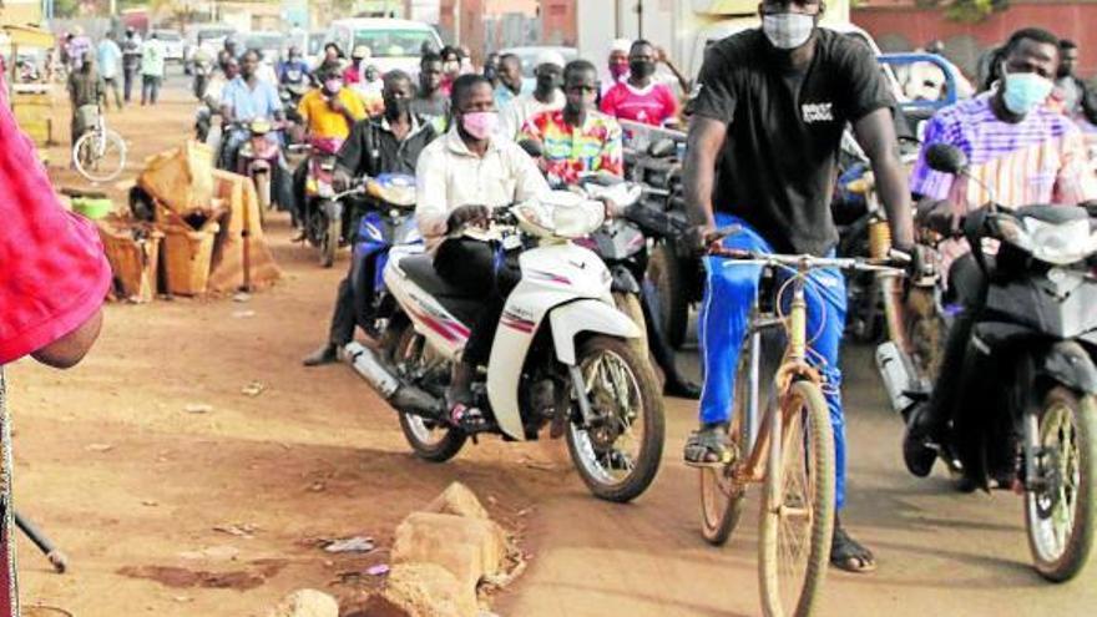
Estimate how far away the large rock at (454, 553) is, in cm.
535.9
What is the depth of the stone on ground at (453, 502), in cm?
580.5
